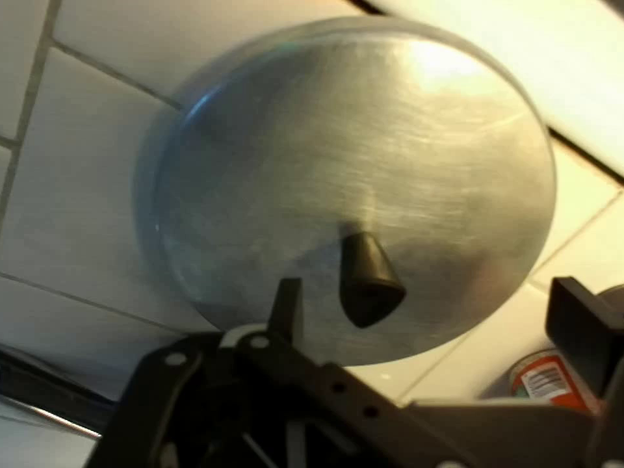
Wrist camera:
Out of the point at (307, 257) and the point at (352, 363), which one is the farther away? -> The point at (352, 363)
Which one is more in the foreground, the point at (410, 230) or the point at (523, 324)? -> The point at (410, 230)
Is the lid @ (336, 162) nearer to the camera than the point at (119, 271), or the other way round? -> The lid @ (336, 162)
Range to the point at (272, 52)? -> Roughly 145 millimeters
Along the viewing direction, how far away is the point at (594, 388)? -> Roughly 130 millimeters
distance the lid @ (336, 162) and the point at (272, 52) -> Roughly 40 millimeters
